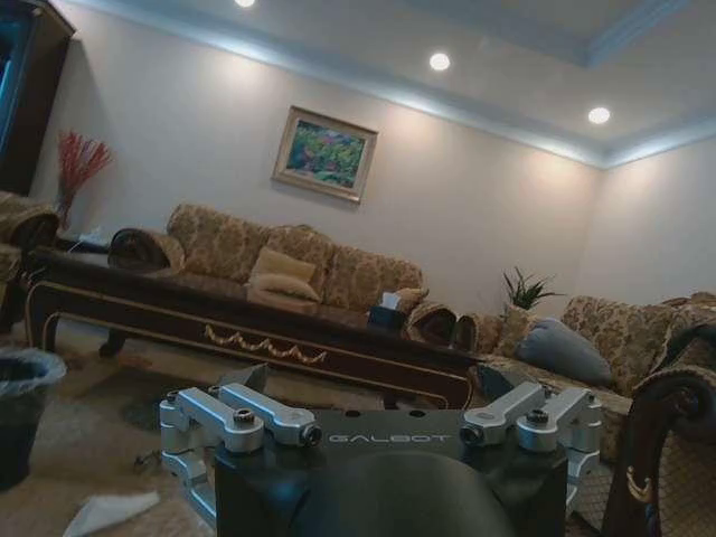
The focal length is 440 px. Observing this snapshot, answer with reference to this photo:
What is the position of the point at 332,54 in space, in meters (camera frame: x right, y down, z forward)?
(-0.182, -1.910, 3.784)

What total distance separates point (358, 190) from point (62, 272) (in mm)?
2691

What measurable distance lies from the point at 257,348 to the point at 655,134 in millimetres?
3810

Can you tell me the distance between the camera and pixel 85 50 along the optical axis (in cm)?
353.5

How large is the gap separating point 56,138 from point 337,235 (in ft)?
7.902

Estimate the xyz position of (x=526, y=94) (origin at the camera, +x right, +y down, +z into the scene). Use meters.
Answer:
(1.440, -1.505, 3.644)

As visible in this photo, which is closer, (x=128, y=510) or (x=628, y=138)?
(x=128, y=510)

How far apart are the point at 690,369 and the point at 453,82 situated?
10.252ft

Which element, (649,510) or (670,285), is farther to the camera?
(670,285)

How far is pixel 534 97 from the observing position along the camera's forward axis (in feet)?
12.059

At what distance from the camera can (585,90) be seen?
3363 millimetres

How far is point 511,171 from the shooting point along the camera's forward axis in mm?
4113

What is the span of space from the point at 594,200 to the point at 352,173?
238.3 cm

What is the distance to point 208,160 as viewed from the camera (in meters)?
3.693

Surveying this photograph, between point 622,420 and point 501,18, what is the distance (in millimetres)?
2660

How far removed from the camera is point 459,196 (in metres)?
4.036

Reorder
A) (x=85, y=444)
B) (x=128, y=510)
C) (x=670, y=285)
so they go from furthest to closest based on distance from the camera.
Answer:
(x=670, y=285) → (x=85, y=444) → (x=128, y=510)

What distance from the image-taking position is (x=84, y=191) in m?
3.536

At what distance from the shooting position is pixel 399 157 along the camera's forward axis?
12.954ft

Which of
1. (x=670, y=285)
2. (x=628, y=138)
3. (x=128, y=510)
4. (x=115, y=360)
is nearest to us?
(x=128, y=510)

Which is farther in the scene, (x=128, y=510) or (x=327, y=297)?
(x=327, y=297)

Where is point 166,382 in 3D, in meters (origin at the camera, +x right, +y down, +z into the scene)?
(-0.888, 0.510, 2.074)

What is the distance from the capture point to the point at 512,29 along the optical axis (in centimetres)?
296.0
